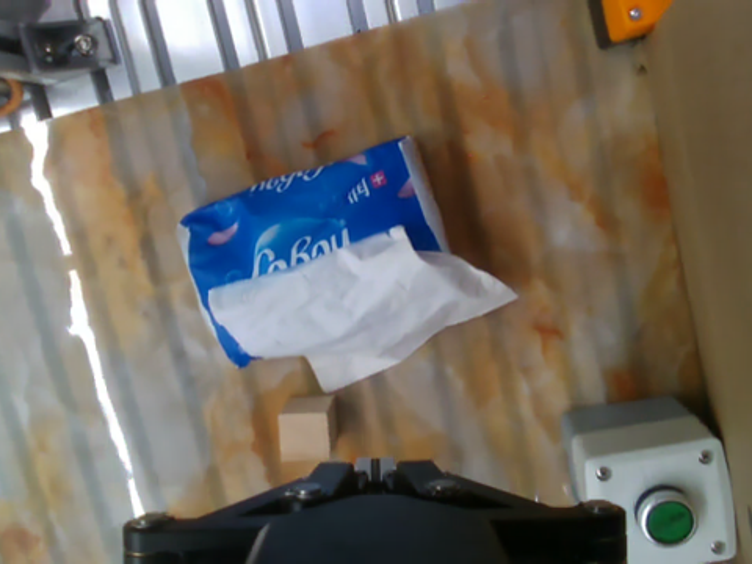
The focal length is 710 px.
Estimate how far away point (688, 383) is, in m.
0.44
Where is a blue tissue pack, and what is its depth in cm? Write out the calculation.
Location: (312, 210)
Edges: (200, 296), (431, 198)
Size in pixels = √((431 − 200)² + (296 − 198)²) = 251 px
True size ≈ 13.9 cm
Depth = focal length × true size / size in pixels = 710 × 13.9 / 251 = 39.3 cm
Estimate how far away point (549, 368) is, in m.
0.44
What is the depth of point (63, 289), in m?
0.45
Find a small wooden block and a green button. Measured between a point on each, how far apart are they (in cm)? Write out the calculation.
Small wooden block: at (306, 415), depth ≈ 42.2 cm
Green button: at (671, 516), depth ≈ 36.3 cm
Difference across the image ≈ 19.7 cm
Depth difference = 42.2 − 36.3 = 5.9 cm
Straight-line distance = √(difference across the image² + depth difference²) = √(19.7² + 5.9²) = 20.6 cm
